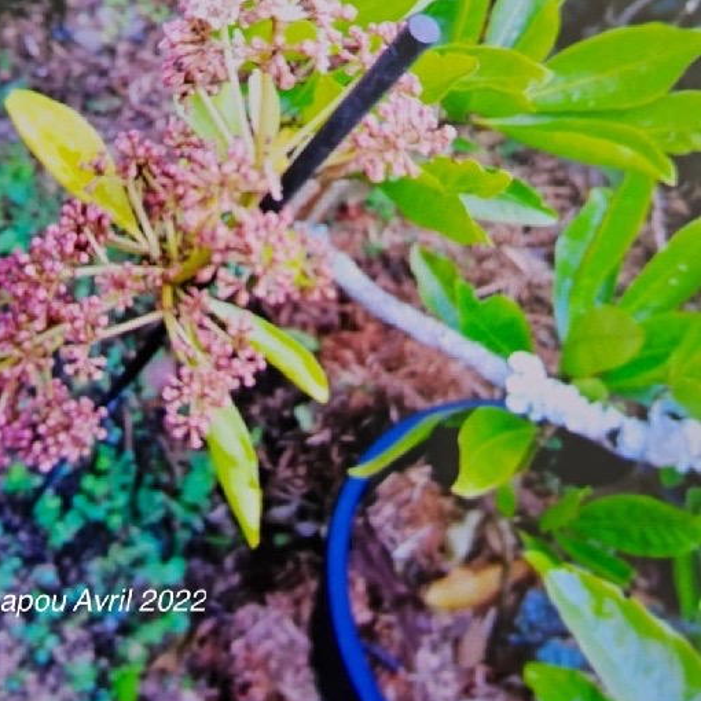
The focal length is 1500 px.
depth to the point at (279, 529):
0.845 m.
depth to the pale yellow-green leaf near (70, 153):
0.741 m.
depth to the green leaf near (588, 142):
0.774 m.
